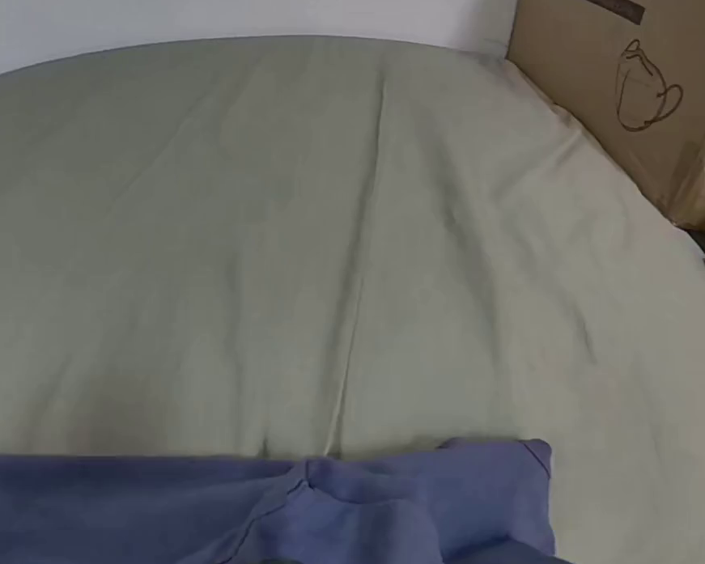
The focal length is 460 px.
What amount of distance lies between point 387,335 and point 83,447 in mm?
191

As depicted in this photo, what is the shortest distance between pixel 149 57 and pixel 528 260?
2.326ft

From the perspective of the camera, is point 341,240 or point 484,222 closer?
point 341,240

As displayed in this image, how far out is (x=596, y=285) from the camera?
1.182 feet

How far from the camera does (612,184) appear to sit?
52.0 centimetres

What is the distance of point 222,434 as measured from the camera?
222mm

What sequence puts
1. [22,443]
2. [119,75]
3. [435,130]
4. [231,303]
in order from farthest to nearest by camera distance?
[119,75], [435,130], [231,303], [22,443]

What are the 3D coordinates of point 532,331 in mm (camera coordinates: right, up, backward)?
(126, -30, -309)

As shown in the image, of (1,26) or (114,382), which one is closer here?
(114,382)

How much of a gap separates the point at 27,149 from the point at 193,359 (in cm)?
40.9

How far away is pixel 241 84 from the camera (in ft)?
1.953

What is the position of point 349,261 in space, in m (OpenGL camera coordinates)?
(-0.002, 0.015, -0.334)

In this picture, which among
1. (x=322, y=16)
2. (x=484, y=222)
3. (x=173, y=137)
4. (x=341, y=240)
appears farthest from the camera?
(x=322, y=16)

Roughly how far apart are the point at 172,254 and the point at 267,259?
0.235 feet

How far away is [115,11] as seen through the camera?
746 millimetres

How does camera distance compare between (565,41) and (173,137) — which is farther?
(565,41)

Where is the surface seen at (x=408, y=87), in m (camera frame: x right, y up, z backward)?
(0.087, 0.281, -0.636)

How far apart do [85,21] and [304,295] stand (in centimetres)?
85.5

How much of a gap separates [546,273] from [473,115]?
0.314m

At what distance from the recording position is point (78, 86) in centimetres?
61.6

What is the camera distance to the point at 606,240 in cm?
41.7

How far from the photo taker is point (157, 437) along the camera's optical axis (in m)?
0.215

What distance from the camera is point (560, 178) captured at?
493mm
